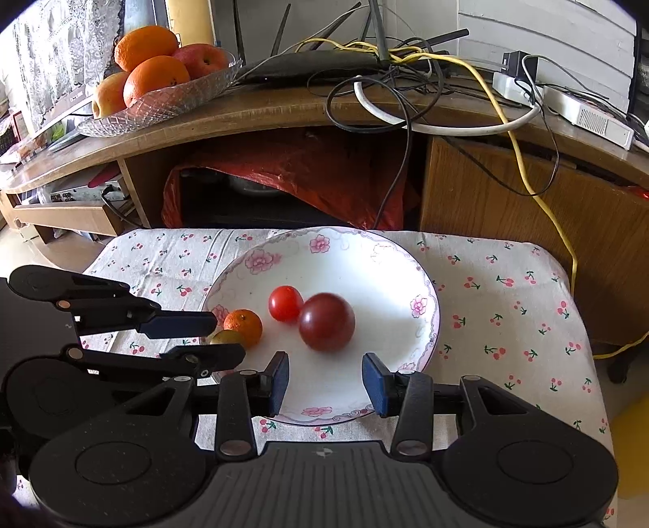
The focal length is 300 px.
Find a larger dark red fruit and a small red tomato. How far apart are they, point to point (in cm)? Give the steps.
Larger dark red fruit: at (327, 322), depth ≈ 19.5 cm
Small red tomato: at (285, 303), depth ≈ 22.2 cm
Offset across the image ≈ 3.3 cm
Depth offset = 22.2 − 19.5 = 2.7 cm
Distance = √(offset across the image² + depth offset²) = √(3.3² + 2.7²) = 4.3 cm
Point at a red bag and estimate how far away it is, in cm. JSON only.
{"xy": [308, 170], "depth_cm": 34.4}
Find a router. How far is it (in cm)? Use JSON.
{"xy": [308, 64], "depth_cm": 30.6}
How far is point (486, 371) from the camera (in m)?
0.194
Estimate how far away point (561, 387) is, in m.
0.169
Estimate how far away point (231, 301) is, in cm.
24.1
